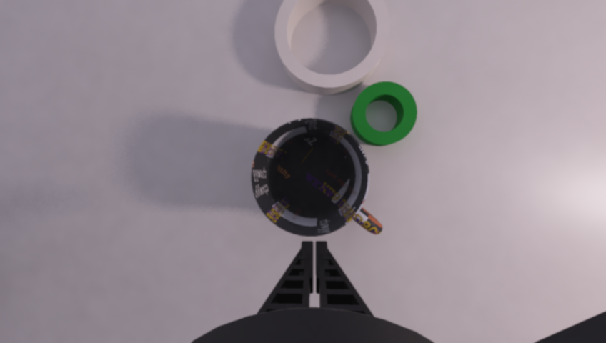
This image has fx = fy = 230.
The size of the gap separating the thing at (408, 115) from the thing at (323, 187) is 0.018 m.
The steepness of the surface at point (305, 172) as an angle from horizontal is 0°.
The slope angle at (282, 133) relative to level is 86°.
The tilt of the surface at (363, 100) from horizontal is 0°.
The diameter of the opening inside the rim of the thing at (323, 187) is 0.078 m.
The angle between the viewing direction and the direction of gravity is 5°.
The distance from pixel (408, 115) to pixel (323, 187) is 0.098 m.
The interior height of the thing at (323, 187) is 0.066 m.
